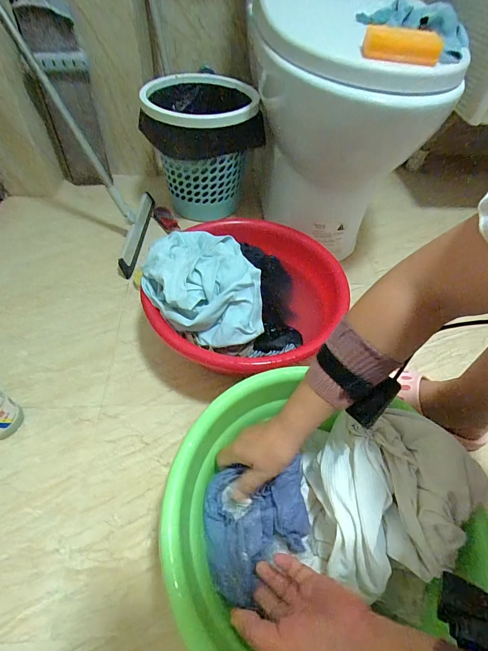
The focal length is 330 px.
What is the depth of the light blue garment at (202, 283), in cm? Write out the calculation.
Endpoints: (141, 289), (261, 289)
Real size ≈ 20.4 cm
Size in the image = 261 - 141 = 120 px
Distance from the camera = focal length * real size / size in the image = 330 * 20.4 / 120 = 56.1 cm
